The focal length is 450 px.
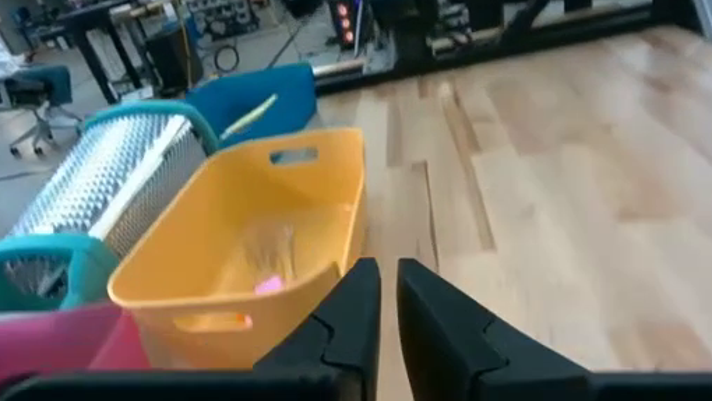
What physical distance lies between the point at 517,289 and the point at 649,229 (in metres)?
0.124

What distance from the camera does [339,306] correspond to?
79mm

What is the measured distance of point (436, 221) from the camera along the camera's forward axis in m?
0.437

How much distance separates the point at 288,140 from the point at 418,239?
0.526ft

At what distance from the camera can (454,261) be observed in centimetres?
39.1

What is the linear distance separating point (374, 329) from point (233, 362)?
10.20 inches

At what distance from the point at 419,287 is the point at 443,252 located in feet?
1.056

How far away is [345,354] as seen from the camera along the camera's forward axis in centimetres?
6.2

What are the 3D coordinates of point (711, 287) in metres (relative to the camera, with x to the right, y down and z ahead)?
(0.246, 0.060, 0.316)

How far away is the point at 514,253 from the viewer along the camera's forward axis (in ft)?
1.254

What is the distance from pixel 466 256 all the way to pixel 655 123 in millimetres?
269

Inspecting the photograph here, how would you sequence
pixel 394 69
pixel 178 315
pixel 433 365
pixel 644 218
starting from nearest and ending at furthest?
1. pixel 433 365
2. pixel 178 315
3. pixel 644 218
4. pixel 394 69

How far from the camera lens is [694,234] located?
35.5 cm

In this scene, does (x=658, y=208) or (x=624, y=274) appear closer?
(x=624, y=274)

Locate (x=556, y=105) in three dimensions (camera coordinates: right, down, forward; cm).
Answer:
(24.1, -11.5, 54.8)

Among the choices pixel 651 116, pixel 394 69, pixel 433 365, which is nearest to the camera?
pixel 433 365

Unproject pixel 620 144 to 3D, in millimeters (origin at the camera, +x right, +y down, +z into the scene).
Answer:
(271, -57, 465)

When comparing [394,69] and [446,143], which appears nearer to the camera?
[446,143]

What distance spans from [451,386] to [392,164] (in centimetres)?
47.1

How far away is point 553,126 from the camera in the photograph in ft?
1.695

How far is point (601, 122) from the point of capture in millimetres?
503

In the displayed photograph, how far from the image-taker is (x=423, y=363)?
0.083 meters

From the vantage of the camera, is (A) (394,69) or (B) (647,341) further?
(A) (394,69)
